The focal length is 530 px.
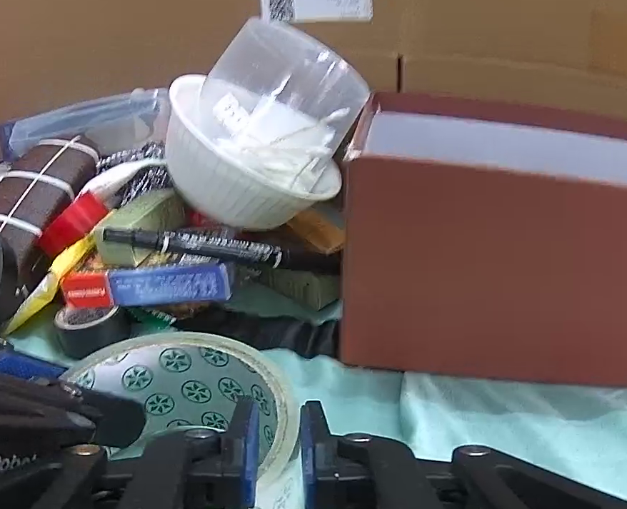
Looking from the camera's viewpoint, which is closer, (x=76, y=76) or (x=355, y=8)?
(x=355, y=8)

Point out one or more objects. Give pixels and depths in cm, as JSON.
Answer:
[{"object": "brown open box", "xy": [582, 312], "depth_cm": 22.2}]

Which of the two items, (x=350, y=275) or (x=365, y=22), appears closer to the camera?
(x=350, y=275)

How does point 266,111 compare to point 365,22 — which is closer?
point 266,111

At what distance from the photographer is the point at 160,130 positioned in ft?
1.175

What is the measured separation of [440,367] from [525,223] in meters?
0.084

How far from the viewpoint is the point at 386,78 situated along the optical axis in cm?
37.3

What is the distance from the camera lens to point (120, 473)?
0.081m

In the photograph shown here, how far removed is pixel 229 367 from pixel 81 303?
13.0 cm

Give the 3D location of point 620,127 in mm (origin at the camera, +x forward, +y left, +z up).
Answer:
(351, -234, 99)

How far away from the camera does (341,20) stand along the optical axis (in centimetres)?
35.8

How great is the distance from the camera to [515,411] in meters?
0.228

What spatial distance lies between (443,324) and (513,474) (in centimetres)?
16.1

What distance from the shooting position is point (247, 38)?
0.960 feet

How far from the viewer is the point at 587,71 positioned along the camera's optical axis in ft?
1.120

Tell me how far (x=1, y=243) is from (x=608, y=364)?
13.00 inches

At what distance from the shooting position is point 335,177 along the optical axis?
319mm

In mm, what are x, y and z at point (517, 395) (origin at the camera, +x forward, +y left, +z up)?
(237, -99, -67)
